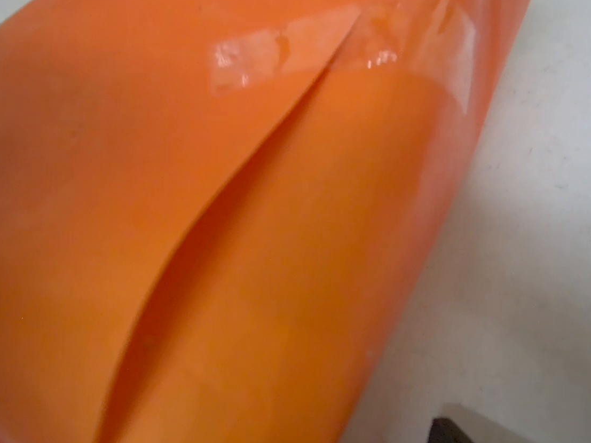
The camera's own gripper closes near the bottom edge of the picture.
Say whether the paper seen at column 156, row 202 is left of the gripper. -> yes
